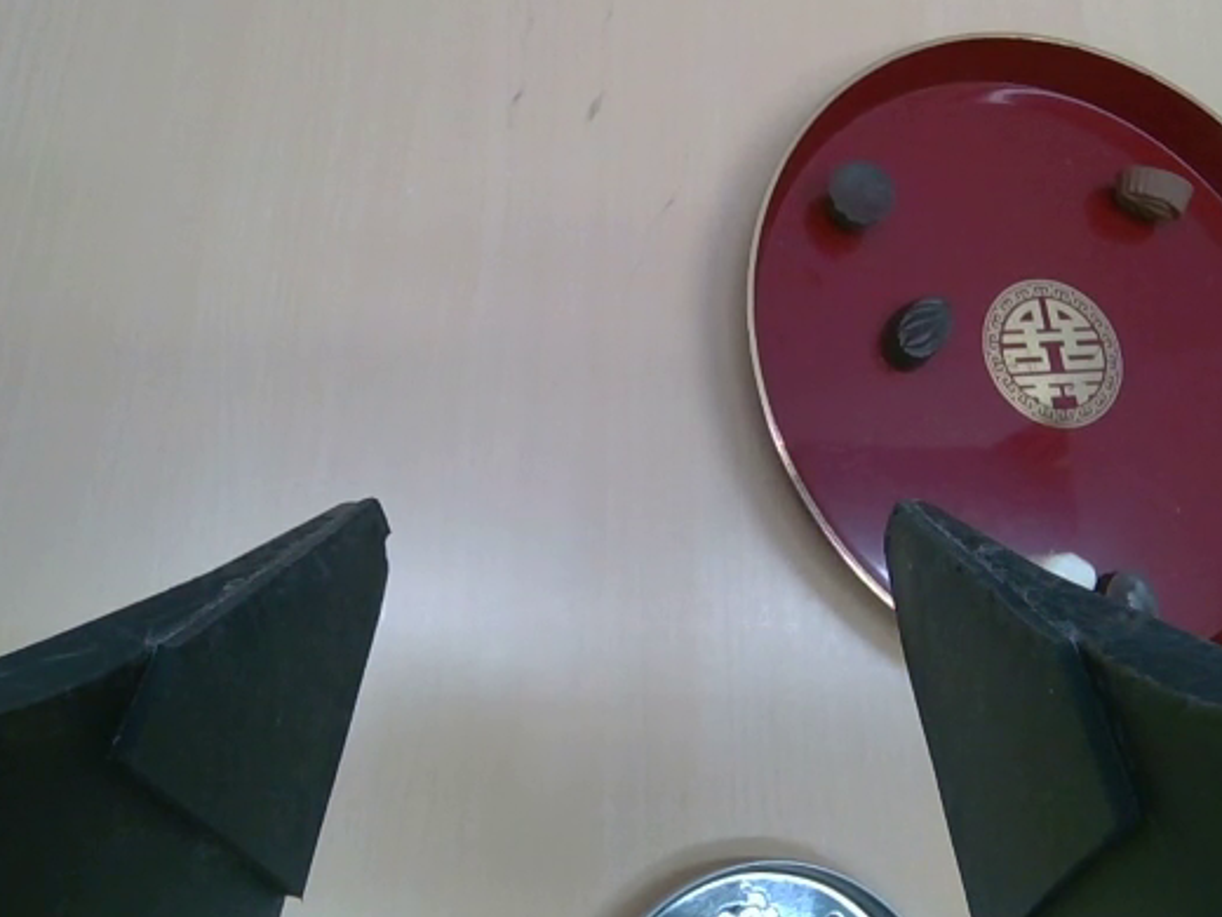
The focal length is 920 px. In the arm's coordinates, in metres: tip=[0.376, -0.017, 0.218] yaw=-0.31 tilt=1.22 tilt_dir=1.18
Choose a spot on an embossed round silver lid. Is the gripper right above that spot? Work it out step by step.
Embossed round silver lid: pixel (755, 915)
Going straight down, the gripper lands at: (547, 636)
Gap right in the image ≈ 0.077 m
Gap up in the image ≈ -0.097 m
Image right, in the arm's axes = (cos(yaw), sin(yaw)) = (cos(-0.31), sin(-0.31)) = (0.952, -0.305)
Image up, in the arm's axes = (-sin(yaw), cos(yaw)) = (0.305, 0.952)
Move = gap right * image right + gap up * image up = 0.077 * (0.952, -0.305) + (-0.097) * (0.305, 0.952) = (0.044, -0.116) m
Goal = tip + move = (0.376, -0.017) + (0.044, -0.116) = (0.420, -0.133) m
Distance to move = sqrt(0.044^2 + (-0.116)^2) = 0.124 m
Lined up (within 0.02 m)? 0.124 >= 0.02, so no
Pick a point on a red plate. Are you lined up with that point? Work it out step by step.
Red plate: pixel (1143, 403)
Going straight down, the gripper lands at: (547, 636)
Gap right in the image ≈ 0.266 m
Gap up in the image ≈ 0.105 m
Image right, in the arm's axes = (cos(yaw), sin(yaw)) = (cos(-0.31), sin(-0.31)) = (0.952, -0.305)
Image up, in the arm's axes = (-sin(yaw), cos(yaw)) = (0.305, 0.952)
Move = gap right * image right + gap up * image up = 0.266 * (0.952, -0.305) + 0.105 * (0.305, 0.952) = (0.285, 0.019) m
Goal = tip + move = (0.376, -0.017) + (0.285, 0.019) = (0.661, 0.002) m
Distance to move = sqrt(0.285^2 + 0.019^2) = 0.286 m
Lined up (within 0.02 m)? 0.286 >= 0.02, so no
